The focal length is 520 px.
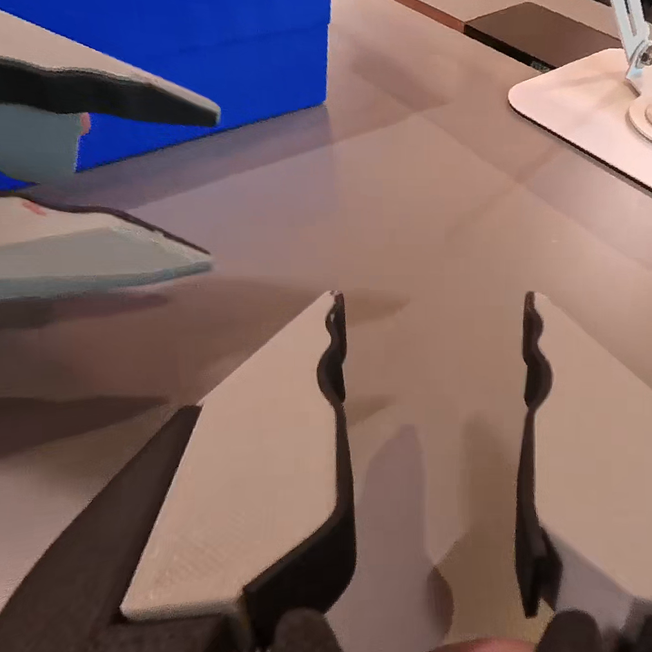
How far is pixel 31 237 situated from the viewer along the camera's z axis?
0.468 feet

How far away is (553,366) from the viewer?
0.095 meters

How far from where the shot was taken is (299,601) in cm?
7.0

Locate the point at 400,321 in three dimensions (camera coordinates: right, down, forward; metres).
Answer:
(0.038, -0.001, 0.239)

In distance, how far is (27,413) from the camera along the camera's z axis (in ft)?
0.738

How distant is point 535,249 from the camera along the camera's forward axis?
265 millimetres

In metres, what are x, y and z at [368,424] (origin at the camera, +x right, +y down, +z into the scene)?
(0.020, 0.040, 0.206)

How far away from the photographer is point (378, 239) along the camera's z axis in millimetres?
278

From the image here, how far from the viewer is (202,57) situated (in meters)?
0.312

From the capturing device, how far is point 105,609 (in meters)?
0.067

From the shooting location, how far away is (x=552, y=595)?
67mm
